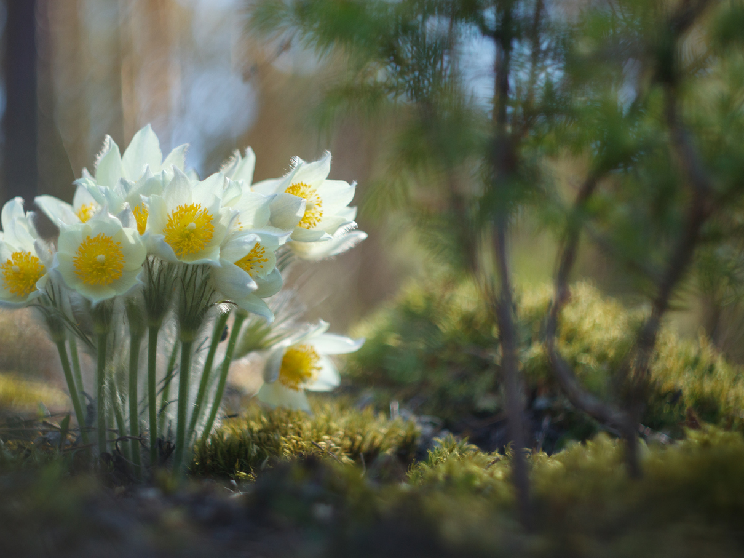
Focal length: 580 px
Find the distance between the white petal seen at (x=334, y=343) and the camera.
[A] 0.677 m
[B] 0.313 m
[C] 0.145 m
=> B
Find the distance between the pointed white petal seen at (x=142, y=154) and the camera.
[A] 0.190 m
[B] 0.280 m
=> B
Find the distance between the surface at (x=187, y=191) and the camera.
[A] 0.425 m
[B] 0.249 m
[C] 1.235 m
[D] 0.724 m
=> B
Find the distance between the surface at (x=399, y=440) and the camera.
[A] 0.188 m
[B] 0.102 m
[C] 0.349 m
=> C
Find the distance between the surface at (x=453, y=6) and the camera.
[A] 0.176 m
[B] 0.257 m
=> B
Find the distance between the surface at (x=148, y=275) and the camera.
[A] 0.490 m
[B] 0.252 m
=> B
